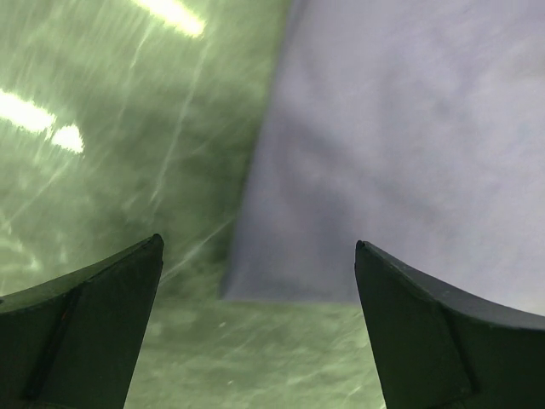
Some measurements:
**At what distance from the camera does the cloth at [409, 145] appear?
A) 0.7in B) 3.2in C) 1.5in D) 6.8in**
D)

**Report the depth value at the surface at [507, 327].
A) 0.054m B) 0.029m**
A)

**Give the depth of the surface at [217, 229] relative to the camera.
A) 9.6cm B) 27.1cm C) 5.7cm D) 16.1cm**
D)

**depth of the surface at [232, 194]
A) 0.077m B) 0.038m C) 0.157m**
C)

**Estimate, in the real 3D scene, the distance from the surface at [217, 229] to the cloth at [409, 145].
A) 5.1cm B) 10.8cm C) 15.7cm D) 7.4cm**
B)

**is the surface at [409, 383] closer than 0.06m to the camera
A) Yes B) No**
B)

